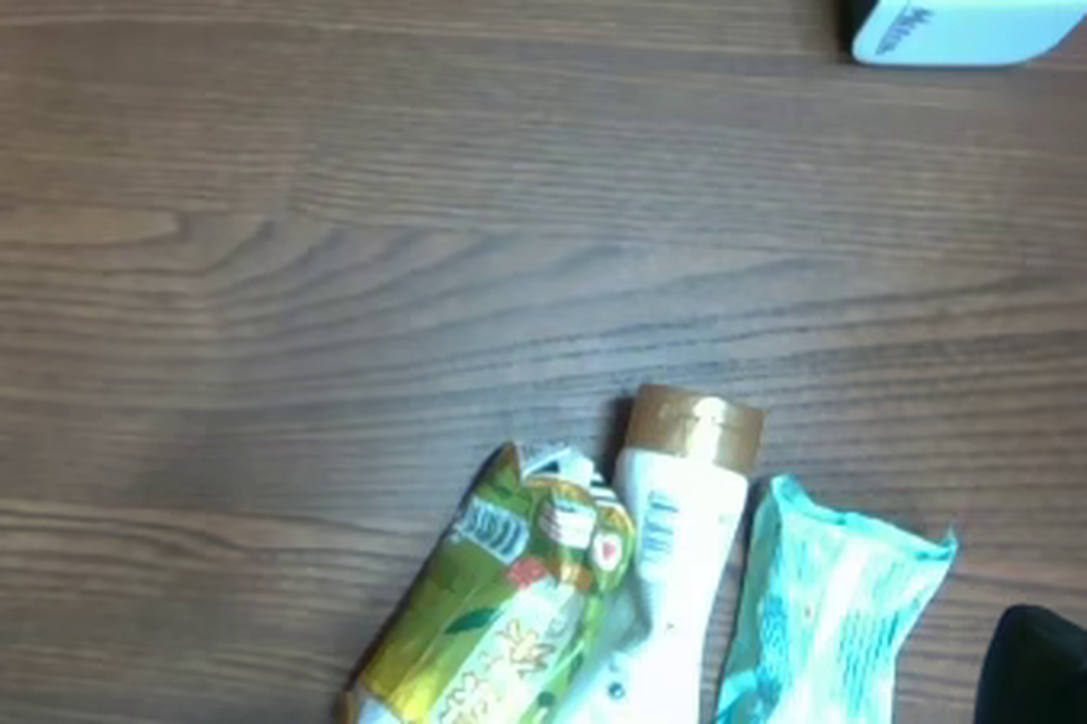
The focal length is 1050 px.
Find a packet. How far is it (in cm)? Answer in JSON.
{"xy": [469, 667], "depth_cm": 36.1}
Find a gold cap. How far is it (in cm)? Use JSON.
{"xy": [690, 424], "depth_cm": 37.5}
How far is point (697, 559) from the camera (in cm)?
36.5
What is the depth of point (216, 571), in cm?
40.9
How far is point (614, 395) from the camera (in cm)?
42.8
